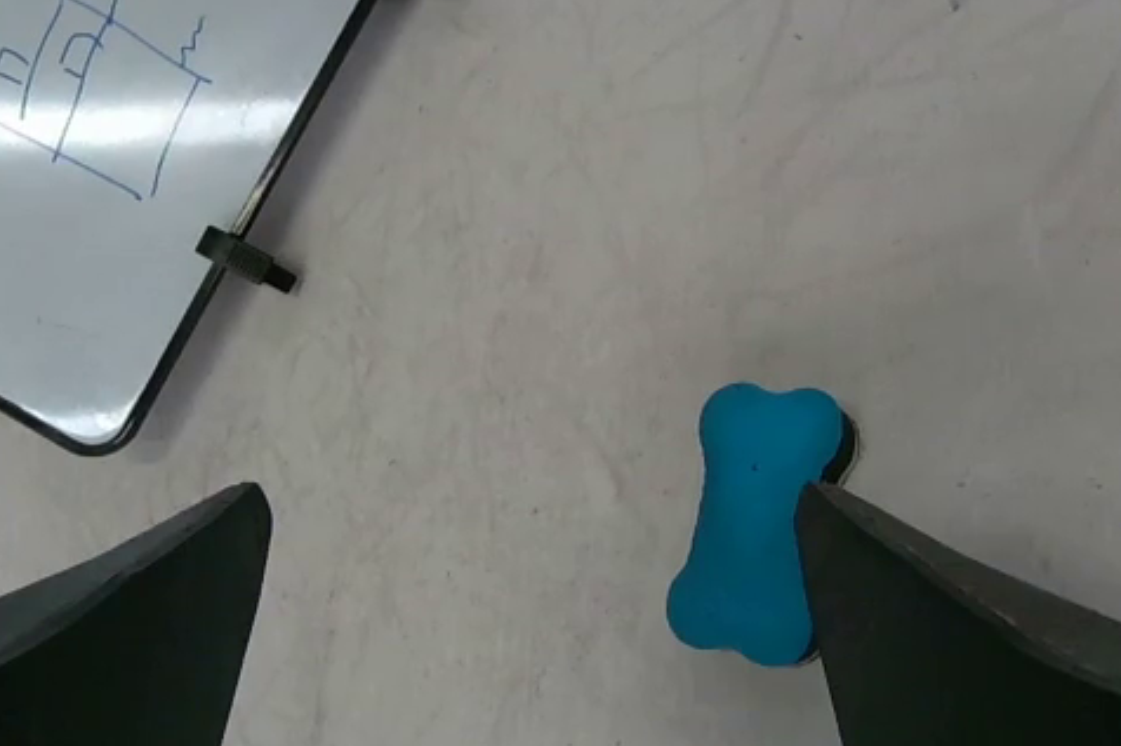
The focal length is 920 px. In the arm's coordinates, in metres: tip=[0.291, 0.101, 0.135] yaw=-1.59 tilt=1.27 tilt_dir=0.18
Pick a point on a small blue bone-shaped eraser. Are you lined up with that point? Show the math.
Small blue bone-shaped eraser: pixel (752, 523)
Going straight down, the gripper lands at: (753, 584)
Offset right in the image ≈ 0.001 m
Offset up in the image ≈ 0.015 m
Image right, in the arm's axes = (cos(yaw), sin(yaw)) = (cos(-1.59), sin(-1.59)) = (-0.019, -1.000)
Image up, in the arm's axes = (-sin(yaw), cos(yaw)) = (1.000, -0.019)
Move = offset right × image right + offset up × image up = 0.001 × (-0.019, -1.000) + 0.015 × (1.000, -0.019) = (0.015, -0.001) m
New position = tip + move = (0.291, 0.101) + (0.015, -0.001) = (0.306, 0.100) m
Distance to move = √(0.015² + (-0.001)²) = 0.015 m
Lined up (within 0.02 m)? 0.015 < 0.02, so yes
